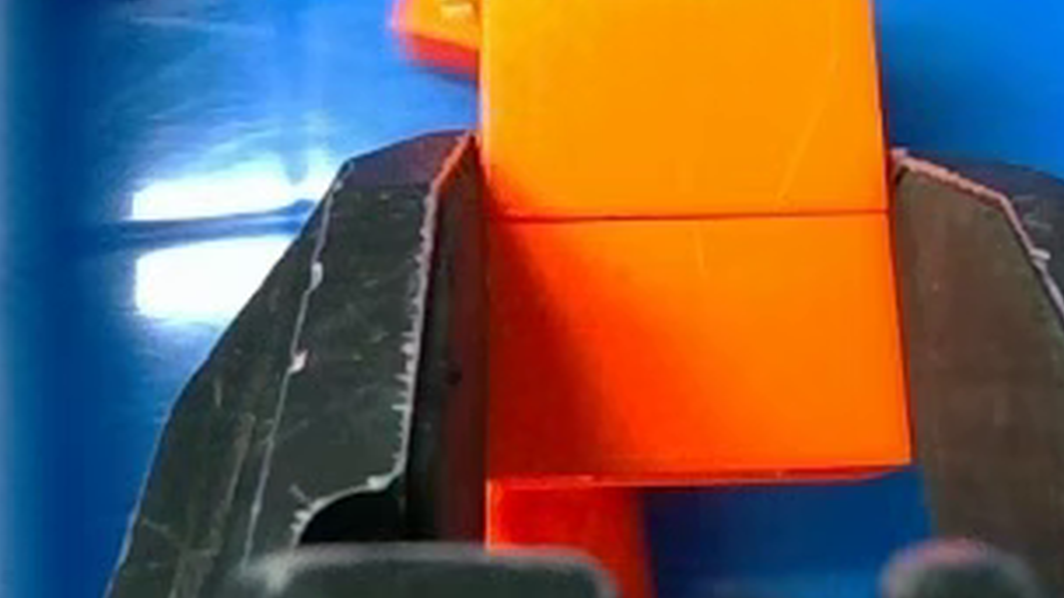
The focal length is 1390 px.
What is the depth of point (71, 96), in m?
0.134
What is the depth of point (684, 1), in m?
0.110
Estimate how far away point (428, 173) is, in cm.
9.5
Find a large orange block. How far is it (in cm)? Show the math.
Location: (691, 347)
Edge pixels: (693, 221), (698, 480)
Span in pixels = sqrt((698 - 693)^2 + (480 - 221)^2) = 259 px
Physical span ≈ 1.9 cm
Depth = focal length * physical span / span in pixels = 1390 * 1.9 / 259 = 10.2 cm
